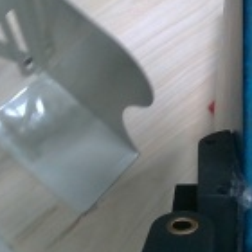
Q: More than 50 centimeters between the camera and the point at <38, 35>? (yes/no)
A: no
Q: What distance separates the metal expanding book rack at <2, 128> from the camera?
A: 42 centimeters
Q: i need the depth for the point at <124, 8>
A: 48 centimeters
Q: In this picture, how far from the camera is the point at <110, 26>?
A: 47 centimeters
Q: I want to know how far the point at <187, 119> is from the camera.
A: 43 centimeters
Q: Give me the depth of the point at <204, 76>.
A: 45 centimeters
Q: How far is the point at <49, 2> from where the picture was taken?
A: 30 centimeters
Q: Please verify whether the lens is less than 23 centimeters from the point at <119, 171>. (yes/no)
A: no
